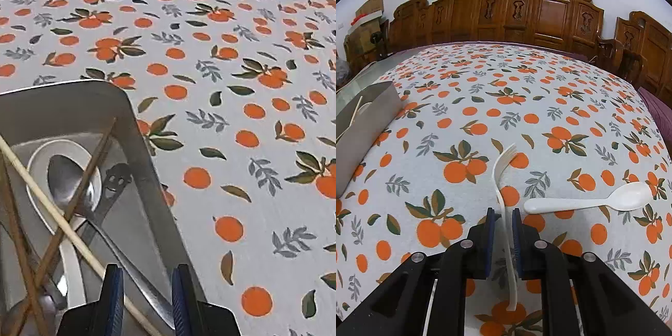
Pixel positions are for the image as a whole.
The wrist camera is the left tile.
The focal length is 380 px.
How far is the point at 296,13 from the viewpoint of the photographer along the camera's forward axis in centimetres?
52.4

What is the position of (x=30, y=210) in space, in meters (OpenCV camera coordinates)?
(-0.098, 0.030, 0.257)

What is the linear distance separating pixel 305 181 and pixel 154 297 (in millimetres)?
164

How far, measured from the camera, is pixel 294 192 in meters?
0.299

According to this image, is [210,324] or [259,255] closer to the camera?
[210,324]

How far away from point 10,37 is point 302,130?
33.9cm

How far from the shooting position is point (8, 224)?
246 millimetres

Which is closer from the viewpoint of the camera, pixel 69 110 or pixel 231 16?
pixel 69 110

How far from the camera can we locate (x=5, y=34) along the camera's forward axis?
404 millimetres

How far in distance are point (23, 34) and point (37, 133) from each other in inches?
7.24

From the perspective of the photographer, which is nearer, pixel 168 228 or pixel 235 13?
pixel 168 228

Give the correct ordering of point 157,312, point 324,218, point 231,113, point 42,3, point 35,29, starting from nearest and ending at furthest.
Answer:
point 157,312, point 324,218, point 231,113, point 35,29, point 42,3

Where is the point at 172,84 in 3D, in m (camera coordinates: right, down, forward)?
(0.005, -0.081, 0.365)

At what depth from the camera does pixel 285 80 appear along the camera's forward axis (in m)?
0.397

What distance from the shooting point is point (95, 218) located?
0.848ft

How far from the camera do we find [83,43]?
399 mm

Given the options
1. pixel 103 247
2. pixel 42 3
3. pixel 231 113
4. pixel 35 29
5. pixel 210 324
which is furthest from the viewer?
pixel 42 3

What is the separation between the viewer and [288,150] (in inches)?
12.92

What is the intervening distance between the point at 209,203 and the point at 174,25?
0.262m

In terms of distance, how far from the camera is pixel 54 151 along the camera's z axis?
25.6cm

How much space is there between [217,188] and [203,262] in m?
0.064

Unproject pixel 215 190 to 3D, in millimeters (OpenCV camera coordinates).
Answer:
(37, 17, 291)

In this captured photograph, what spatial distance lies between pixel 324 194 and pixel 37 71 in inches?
11.70
